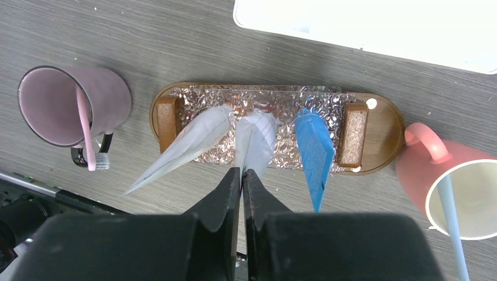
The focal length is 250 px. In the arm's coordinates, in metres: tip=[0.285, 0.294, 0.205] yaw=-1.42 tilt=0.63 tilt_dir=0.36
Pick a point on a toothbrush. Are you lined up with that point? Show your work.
Toothbrush: pixel (97, 159)
Going straight down, the gripper lands at: (264, 120)
Gap right in the picture ≈ -0.141 m
Gap up in the picture ≈ -0.017 m
Picture right, in the arm's axes = (cos(yaw), sin(yaw)) = (cos(-1.42), sin(-1.42)) = (0.150, -0.989)
Picture up, in the arm's axes = (-sin(yaw), cos(yaw)) = (0.989, 0.150)
Move = gap right × picture right + gap up × picture up = -0.141 × (0.150, -0.989) + (-0.017) × (0.989, 0.150) = (-0.038, 0.137) m
Goal = tip + move = (0.285, 0.294) + (-0.038, 0.137) = (0.247, 0.431) m
Length of the move = √((-0.038)² + 0.137²) = 0.142 m
Lined up (within 0.02 m)? 0.142 ≥ 0.02, so no
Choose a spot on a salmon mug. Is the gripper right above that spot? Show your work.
Salmon mug: pixel (433, 157)
Going straight down, the gripper lands at: (264, 120)
Gap right in the picture ≈ 0.162 m
Gap up in the picture ≈ -0.018 m
Picture right, in the arm's axes = (cos(yaw), sin(yaw)) = (cos(-1.42), sin(-1.42)) = (0.150, -0.989)
Picture up, in the arm's axes = (-sin(yaw), cos(yaw)) = (0.989, 0.150)
Move = gap right × picture right + gap up × picture up = 0.162 × (0.150, -0.989) + (-0.018) × (0.989, 0.150) = (0.006, -0.163) m
Goal = tip + move = (0.285, 0.294) + (0.006, -0.163) = (0.291, 0.131) m
Length of the move = √(0.006² + (-0.163)²) = 0.163 m
Lined up (within 0.02 m)? 0.163 ≥ 0.02, so no
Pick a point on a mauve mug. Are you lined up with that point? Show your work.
Mauve mug: pixel (48, 83)
Going straight down, the gripper lands at: (264, 120)
Gap right in the picture ≈ -0.241 m
Gap up in the picture ≈ 0.050 m
Picture right, in the arm's axes = (cos(yaw), sin(yaw)) = (cos(-1.42), sin(-1.42)) = (0.150, -0.989)
Picture up, in the arm's axes = (-sin(yaw), cos(yaw)) = (0.989, 0.150)
Move = gap right × picture right + gap up × picture up = -0.241 × (0.150, -0.989) + 0.050 × (0.989, 0.150) = (0.013, 0.246) m
Goal = tip + move = (0.285, 0.294) + (0.013, 0.246) = (0.298, 0.540) m
Length of the move = √(0.013² + 0.246²) = 0.246 m
Lined up (within 0.02 m)? 0.246 ≥ 0.02, so no
